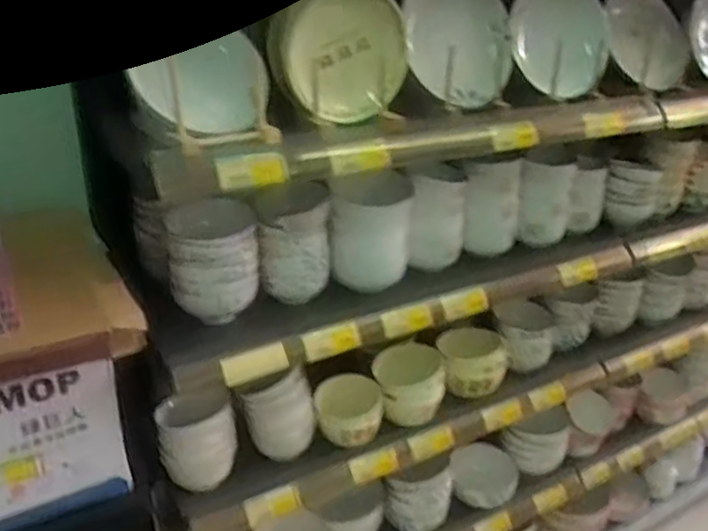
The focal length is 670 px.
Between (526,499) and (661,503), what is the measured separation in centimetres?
68.7

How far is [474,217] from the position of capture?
118.6cm

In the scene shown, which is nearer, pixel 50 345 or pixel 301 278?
pixel 50 345

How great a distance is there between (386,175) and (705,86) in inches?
28.20

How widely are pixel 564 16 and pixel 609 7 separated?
0.612ft

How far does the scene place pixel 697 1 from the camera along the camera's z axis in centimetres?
127.5

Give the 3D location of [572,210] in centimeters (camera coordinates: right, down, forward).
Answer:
(41.5, -10.5, 126.7)

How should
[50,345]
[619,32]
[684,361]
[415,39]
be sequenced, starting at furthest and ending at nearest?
[684,361], [619,32], [415,39], [50,345]

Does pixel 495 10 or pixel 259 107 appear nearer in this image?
pixel 259 107

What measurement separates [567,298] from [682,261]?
0.300 metres

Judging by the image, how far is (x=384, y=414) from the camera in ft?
3.899

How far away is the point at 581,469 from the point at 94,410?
113.7cm

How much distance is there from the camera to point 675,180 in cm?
139.7

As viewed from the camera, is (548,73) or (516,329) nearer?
(548,73)

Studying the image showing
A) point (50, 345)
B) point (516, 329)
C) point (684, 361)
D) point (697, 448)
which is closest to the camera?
point (50, 345)

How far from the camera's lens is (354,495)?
1286 mm

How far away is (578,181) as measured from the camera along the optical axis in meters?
1.250

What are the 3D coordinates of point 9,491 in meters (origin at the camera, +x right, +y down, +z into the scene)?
(-0.448, 0.293, 0.895)

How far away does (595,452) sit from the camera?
5.263ft

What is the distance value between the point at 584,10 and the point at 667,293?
73.9 centimetres

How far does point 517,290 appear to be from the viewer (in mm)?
1379

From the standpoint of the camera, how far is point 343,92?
923 millimetres

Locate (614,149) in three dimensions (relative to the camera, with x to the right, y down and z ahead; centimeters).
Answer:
(57.7, -25.7, 147.0)
